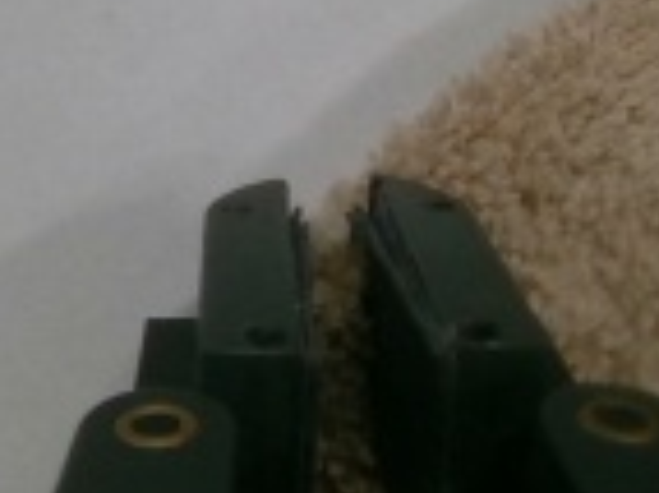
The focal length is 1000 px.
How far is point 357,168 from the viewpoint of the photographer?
0.126 m

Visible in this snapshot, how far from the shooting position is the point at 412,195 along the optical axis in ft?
0.303

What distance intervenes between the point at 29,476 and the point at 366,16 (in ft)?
0.243

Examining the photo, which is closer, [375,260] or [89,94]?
[375,260]

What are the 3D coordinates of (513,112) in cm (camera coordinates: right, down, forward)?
(1.9, -1.4, 10.9)

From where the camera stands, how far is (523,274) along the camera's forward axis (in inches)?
4.01

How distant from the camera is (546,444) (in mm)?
66

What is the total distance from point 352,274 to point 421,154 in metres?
0.017

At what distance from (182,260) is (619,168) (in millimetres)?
49

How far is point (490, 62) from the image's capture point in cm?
11.8

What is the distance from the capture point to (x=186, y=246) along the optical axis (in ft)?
0.378

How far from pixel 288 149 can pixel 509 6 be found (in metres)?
0.042

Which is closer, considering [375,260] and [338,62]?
[375,260]

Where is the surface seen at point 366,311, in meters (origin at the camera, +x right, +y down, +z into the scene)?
(0.003, 0.006, 0.094)

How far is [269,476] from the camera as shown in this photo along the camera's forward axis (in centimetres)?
7.3

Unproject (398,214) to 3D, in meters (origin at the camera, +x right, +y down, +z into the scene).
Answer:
(0.006, -0.003, 0.090)

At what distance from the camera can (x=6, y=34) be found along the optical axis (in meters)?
0.119

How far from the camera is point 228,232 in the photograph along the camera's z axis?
0.087 m
